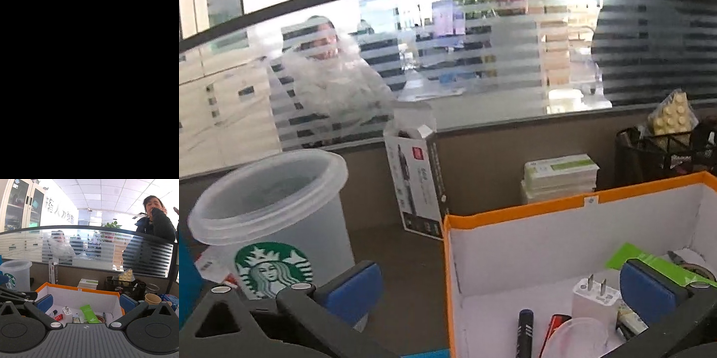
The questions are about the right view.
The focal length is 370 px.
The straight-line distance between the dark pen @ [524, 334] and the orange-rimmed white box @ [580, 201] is fourteen centimetres.
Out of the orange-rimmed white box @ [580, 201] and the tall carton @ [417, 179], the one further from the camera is the tall carton.
